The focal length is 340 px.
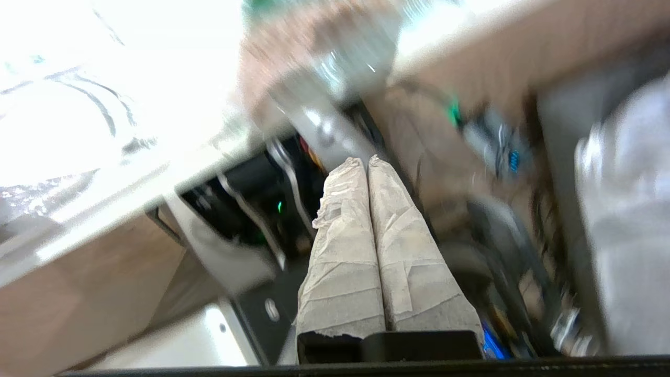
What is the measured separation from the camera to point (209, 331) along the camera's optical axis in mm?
365

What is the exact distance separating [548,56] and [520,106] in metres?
0.13

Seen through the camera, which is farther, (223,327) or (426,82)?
(426,82)

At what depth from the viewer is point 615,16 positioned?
0.80 m

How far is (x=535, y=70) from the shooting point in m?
0.87

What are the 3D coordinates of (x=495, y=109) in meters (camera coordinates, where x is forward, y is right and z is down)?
(0.920, 0.430, -0.215)

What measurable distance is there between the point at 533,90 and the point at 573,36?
0.471ft

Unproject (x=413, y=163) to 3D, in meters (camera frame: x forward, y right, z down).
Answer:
(1.017, 0.230, -0.076)

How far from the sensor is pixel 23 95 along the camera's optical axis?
452 mm

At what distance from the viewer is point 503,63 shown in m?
0.86

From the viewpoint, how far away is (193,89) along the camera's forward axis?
0.48m

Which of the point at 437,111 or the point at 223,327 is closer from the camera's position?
the point at 223,327

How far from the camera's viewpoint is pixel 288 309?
350mm

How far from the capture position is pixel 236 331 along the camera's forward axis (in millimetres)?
360

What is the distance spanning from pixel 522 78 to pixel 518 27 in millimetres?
131

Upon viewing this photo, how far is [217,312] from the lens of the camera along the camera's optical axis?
365 mm

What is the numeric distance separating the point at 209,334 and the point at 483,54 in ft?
2.81

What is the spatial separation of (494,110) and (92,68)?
89.1cm

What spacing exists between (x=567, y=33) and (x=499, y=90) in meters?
0.19

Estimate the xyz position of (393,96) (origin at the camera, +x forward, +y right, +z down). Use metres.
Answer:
(0.913, 0.151, -0.249)
